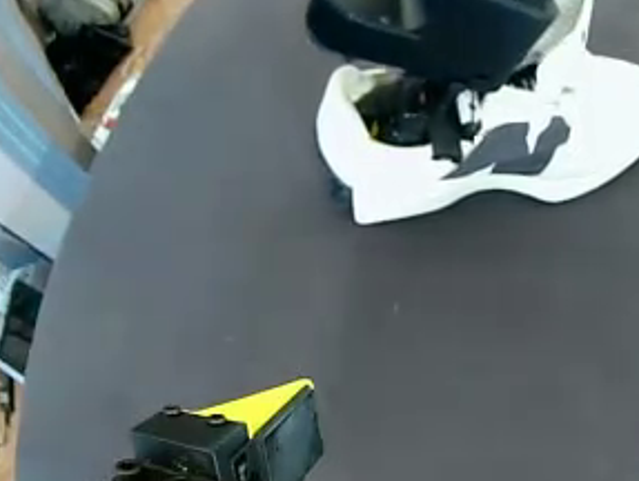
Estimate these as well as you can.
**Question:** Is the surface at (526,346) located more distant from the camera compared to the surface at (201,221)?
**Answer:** no

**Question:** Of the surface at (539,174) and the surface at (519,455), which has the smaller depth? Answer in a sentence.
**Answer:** The surface at (519,455) is nearer the lens.

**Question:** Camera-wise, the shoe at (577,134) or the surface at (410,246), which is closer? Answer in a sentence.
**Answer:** It's the shoe at (577,134).

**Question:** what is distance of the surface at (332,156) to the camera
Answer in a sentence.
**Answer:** That's 32.3 centimetres.

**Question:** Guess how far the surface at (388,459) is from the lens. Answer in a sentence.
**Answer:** The camera is 29.9 centimetres from the surface at (388,459).

